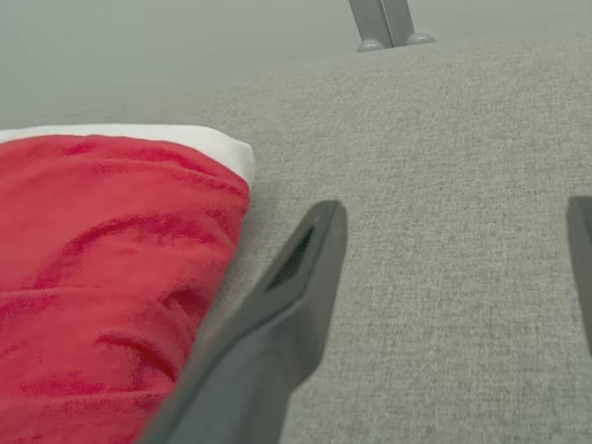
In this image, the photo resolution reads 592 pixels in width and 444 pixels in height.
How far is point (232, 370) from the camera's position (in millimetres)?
77

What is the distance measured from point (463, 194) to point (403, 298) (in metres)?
0.057

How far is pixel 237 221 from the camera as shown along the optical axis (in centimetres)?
24.3

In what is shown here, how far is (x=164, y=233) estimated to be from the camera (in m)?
0.222

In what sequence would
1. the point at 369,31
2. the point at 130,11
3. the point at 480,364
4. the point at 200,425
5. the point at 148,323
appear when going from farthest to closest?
the point at 130,11, the point at 369,31, the point at 148,323, the point at 480,364, the point at 200,425

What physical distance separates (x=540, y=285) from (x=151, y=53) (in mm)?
758

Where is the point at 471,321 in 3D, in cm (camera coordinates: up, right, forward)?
(-3.4, 5.9, 18.4)

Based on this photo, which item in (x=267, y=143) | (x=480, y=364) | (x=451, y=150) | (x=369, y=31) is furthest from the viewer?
(x=369, y=31)

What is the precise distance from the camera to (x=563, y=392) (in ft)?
0.511

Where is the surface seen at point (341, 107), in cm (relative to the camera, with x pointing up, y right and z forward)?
(6.7, 2.6, 32.3)

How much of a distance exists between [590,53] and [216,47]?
592 millimetres

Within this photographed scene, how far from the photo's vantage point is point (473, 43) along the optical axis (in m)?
0.347

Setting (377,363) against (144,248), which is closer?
(377,363)

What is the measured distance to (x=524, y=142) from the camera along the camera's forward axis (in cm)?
24.0

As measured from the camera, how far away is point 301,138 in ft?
1.011

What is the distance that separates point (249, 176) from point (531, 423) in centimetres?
16.0

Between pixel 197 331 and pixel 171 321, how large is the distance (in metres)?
0.023

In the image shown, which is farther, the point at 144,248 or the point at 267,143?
the point at 267,143

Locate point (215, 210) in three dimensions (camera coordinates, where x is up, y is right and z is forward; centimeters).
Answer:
(0.5, -3.0, 23.4)

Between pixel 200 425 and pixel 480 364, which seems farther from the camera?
pixel 480 364

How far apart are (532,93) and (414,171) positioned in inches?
3.25

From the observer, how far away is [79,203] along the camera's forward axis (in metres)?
0.233

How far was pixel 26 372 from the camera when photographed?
186 mm
